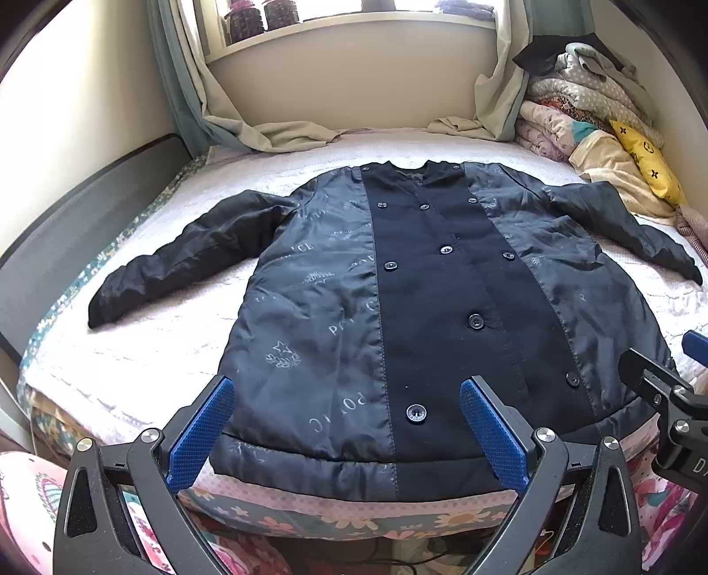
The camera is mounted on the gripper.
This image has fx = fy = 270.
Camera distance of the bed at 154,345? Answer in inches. 11.0
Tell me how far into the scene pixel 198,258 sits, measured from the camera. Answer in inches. 13.3
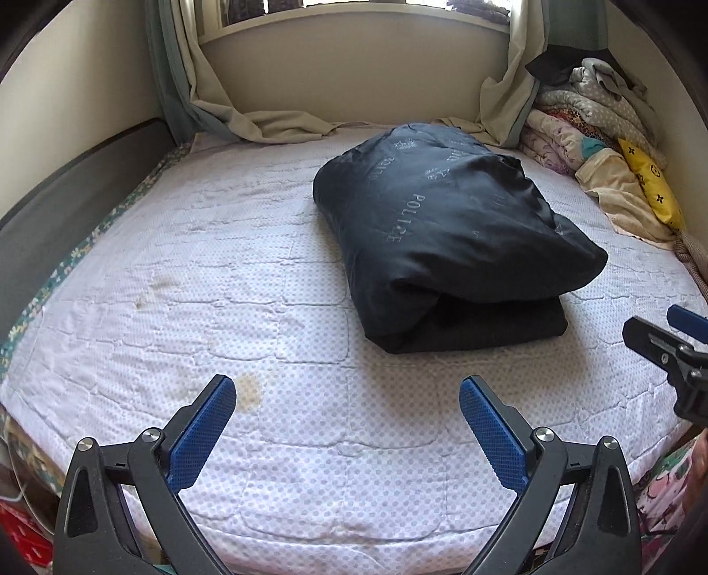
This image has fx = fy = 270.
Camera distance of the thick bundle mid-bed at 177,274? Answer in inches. 12.8
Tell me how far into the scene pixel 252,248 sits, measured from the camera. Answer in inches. 14.0
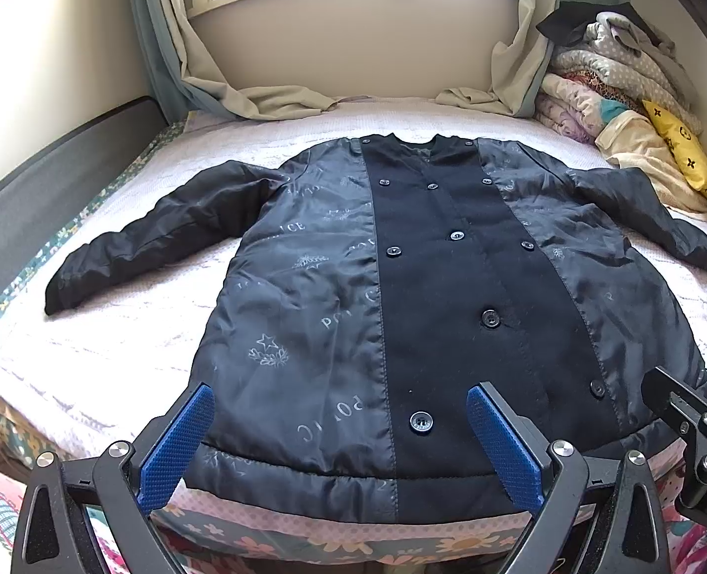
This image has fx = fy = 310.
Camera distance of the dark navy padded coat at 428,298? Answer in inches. 9.6
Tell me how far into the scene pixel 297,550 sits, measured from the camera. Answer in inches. 6.1
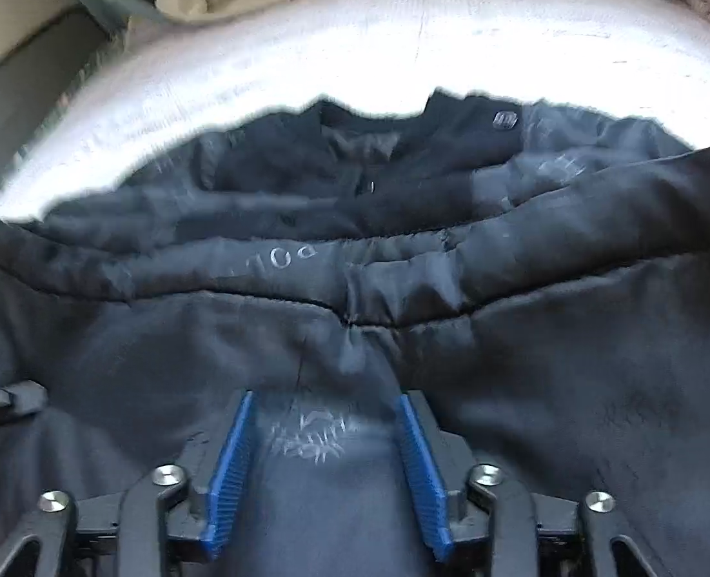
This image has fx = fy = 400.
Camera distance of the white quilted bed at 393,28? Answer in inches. 16.4
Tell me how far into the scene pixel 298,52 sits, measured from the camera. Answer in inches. 17.3
